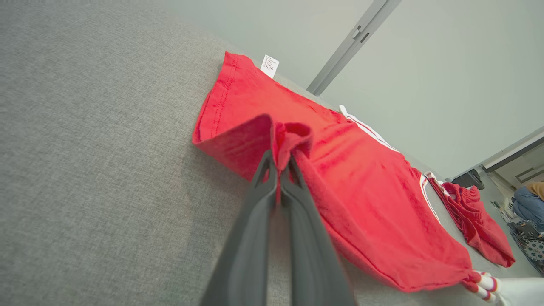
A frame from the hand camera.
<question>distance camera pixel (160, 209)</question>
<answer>about 13.9 centimeters</answer>
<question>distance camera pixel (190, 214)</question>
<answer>about 14.7 centimeters</answer>
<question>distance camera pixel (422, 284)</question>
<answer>about 19.7 centimeters</answer>
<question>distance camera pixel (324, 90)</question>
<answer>about 75.0 centimeters</answer>
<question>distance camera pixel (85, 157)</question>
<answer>about 13.4 centimeters</answer>
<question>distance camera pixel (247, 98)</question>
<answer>about 25.3 centimeters</answer>
